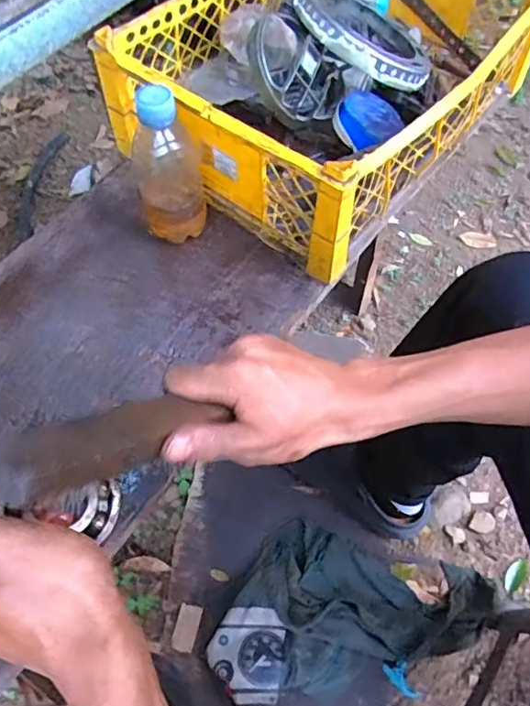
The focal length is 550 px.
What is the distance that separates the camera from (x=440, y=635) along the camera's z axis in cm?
73.9

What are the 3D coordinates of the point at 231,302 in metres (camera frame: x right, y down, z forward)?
(-0.032, -0.050, 0.536)

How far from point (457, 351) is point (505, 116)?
1071mm

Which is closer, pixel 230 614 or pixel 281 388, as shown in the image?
pixel 281 388

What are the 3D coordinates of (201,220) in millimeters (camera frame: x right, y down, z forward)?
(-66, -140, 574)

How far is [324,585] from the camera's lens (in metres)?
0.777

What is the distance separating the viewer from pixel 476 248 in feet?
3.515

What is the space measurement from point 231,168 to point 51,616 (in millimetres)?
421

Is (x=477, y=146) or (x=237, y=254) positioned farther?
(x=477, y=146)

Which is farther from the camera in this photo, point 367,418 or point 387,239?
point 387,239

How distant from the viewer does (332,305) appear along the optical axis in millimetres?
1011

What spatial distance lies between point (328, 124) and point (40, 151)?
0.813 metres

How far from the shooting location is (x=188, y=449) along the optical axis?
0.294 meters

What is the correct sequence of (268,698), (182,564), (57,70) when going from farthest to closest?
(57,70), (182,564), (268,698)

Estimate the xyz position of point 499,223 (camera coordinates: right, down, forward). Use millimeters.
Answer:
(480, -265, 1092)

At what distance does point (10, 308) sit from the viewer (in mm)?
531

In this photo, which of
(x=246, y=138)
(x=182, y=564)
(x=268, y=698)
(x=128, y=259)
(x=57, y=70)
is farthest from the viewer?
(x=57, y=70)

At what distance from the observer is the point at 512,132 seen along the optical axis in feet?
3.894

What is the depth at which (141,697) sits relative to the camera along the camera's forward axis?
24.5cm

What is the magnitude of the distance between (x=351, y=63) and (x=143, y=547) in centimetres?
70.3

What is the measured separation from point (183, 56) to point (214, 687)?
0.789 metres

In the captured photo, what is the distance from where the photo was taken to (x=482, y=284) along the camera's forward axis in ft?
1.606

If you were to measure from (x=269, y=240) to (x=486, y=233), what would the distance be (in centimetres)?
68.4
